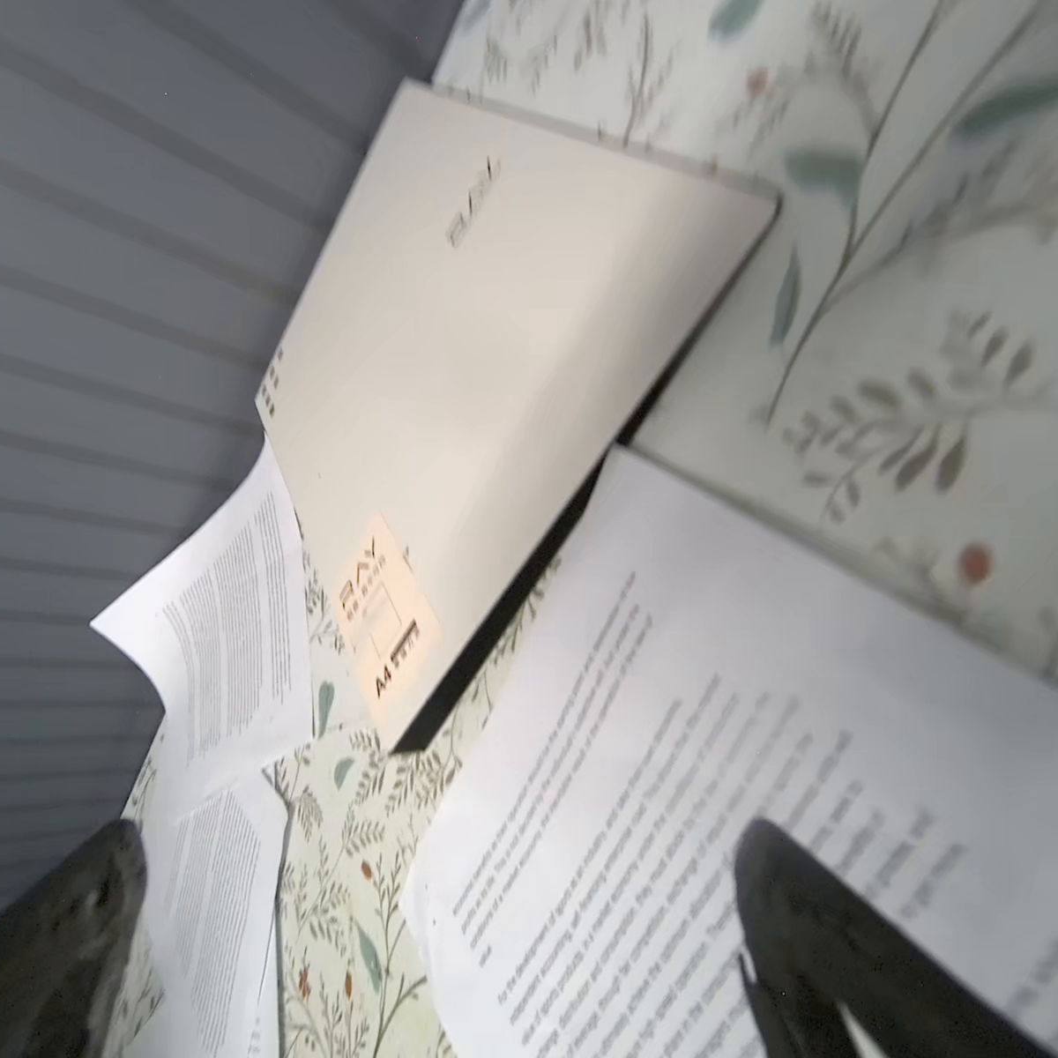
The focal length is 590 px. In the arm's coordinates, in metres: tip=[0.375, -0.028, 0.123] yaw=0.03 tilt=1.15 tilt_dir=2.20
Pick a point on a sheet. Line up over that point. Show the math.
Sheet: at (728, 689)
Spot straight below the gripper: (752, 819)
Gap right in the picture ≈ 0.001 m
Gap up in the picture ≈ 0.031 m
Picture right, in the arm's axes = (cos(yaw), sin(yaw)) = (cos(0.03), sin(0.03)) = (1.000, 0.030)
Picture up, in the arm's axes = (-sin(yaw), cos(yaw)) = (-0.030, 1.000)
Move = gap right · picture right + gap up · picture up = 0.001 · (1.000, 0.030) + 0.031 · (-0.030, 1.000) = (0.000, 0.031) m
Goal = tip + move = (0.375, -0.028) + (0.000, 0.031) = (0.375, 0.003) m
Length of the move = √(0.000² + 0.031²) = 0.031 m
Lined up to begin with (within 0.02 m)? 0.031 ≥ 0.02, so no
